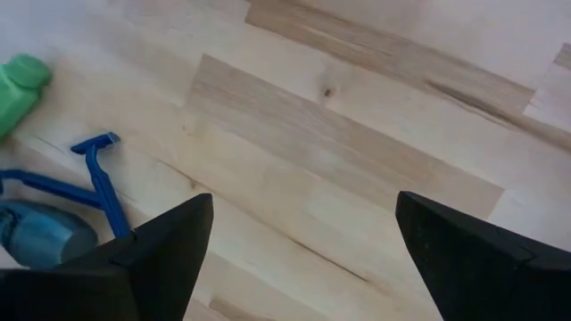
**Question:** Determine the lateral and vertical displacement of the end effector required to align it with the green bottle in the end effector's frame. Measure in cm. Answer in JSON. Positive means right and down.
**Answer:** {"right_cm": -22.2, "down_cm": -3.9}

**Question:** In the direction the gripper is pointing, how far off is the green bottle (cm)? Answer in JSON.
**Answer:** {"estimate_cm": 14.7}

